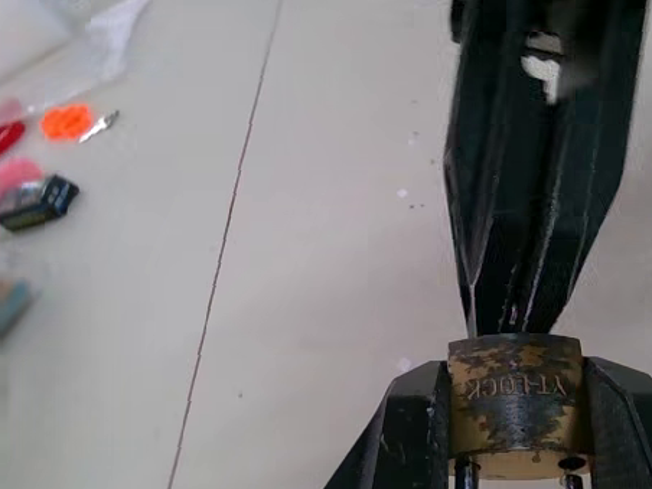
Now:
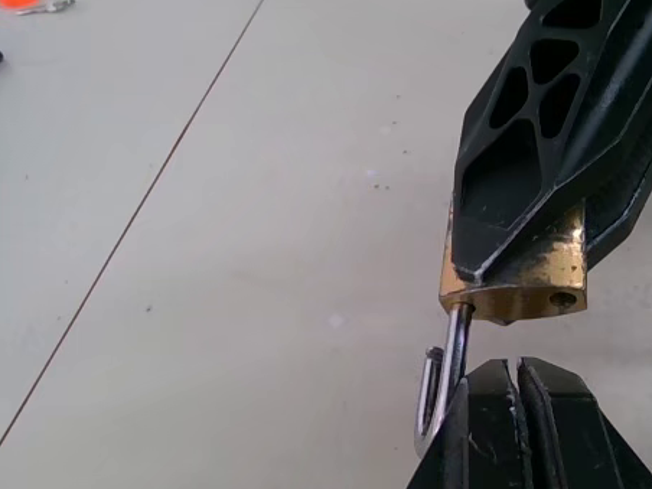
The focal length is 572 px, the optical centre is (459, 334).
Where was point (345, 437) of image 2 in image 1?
hidden
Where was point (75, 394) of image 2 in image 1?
[202, 482]
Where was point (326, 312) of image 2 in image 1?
[392, 351]
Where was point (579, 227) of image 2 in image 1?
moved
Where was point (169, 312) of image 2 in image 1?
[258, 386]
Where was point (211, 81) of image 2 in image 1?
[244, 147]
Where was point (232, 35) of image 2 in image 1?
[251, 94]
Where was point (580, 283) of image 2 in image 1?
moved
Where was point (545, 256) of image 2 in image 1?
moved
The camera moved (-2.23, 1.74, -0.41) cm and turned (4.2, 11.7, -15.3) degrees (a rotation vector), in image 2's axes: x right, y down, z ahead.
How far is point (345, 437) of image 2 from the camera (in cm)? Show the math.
Match in image 1: hidden, so can't triangulate
Depth by eye ≈ 18.1 cm
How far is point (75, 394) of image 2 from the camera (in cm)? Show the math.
Match in image 1: (202, 482)
Lens distortion: small
Corrected for the turn = (202, 482) rotated by (-4.2, -11.7, 15.3) degrees = (-4, 448)
Parallax in x = -4 − 75 = -79 px
Pixels from centre = -4 − 459 = -463 px
Depth = (focal length × move right − pixels from centre × move ahead) ÷ parallax = (572 × (-2.23) − (-463) × (-0.41)) ÷ (-79) = (-1275.56 − 189.83) ÷ (-79) = -1465.39 ÷ (-79) = 18.5 cm
